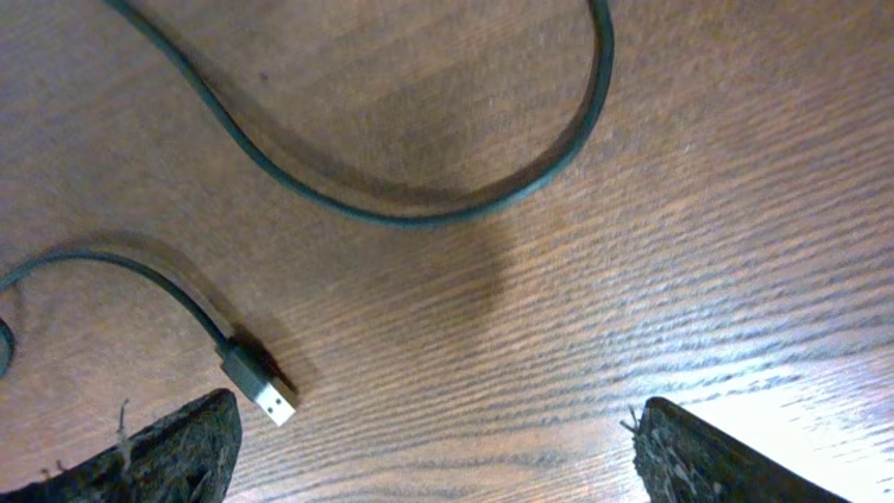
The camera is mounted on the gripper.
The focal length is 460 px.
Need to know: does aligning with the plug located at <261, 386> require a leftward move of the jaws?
Yep.

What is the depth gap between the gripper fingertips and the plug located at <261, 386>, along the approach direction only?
The plug located at <261, 386>: 0.047 meters.

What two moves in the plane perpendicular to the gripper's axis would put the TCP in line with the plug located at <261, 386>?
The gripper should go 0.061 meters to the left and 0.034 meters down.

